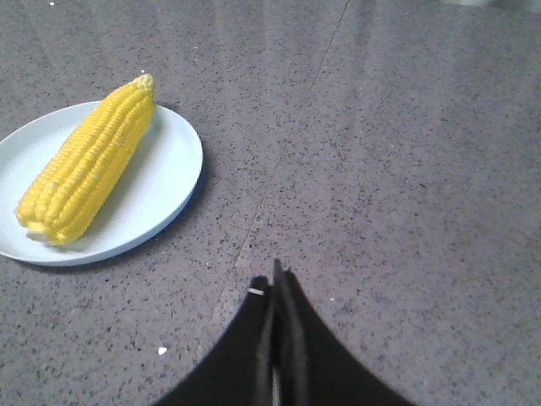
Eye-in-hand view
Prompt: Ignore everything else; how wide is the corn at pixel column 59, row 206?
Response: 47 mm

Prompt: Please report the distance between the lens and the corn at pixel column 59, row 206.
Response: 283 mm

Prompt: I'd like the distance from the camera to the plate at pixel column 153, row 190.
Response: 347 mm

